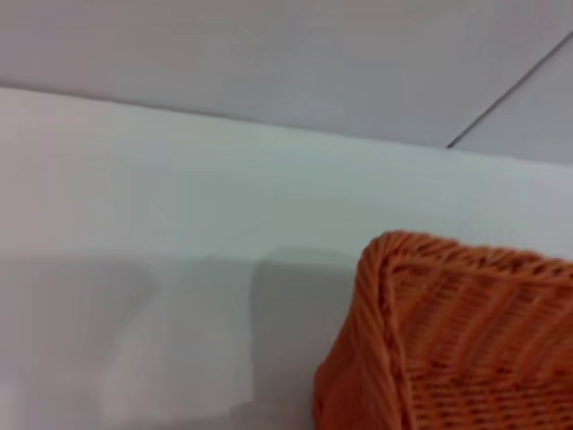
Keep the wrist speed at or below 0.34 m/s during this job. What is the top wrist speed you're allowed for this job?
The top wrist speed allowed is 0.34 m/s.
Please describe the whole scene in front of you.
I see a smooth white surface with part of an orange-brown woven basket at the lower right. Soft shadows fall on the surface to the left of the basket. Along the top is a pale grey area with a dark diagonal line at the right.
Let me know the depth of the basket at x=457, y=340.
11.8 inches, roughly.
From the camera's point of view, which is nearer: the surface at x=88, y=193 or the surface at x=405, y=147?
The surface at x=88, y=193, it seems.
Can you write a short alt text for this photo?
An orange-brown woven basket sits partly in view on a plain white surface.
how far the basket at x=457, y=340 from the surface at x=88, y=193
About 8.4 inches, straight-line.
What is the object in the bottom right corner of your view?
An orange-brown woven basket
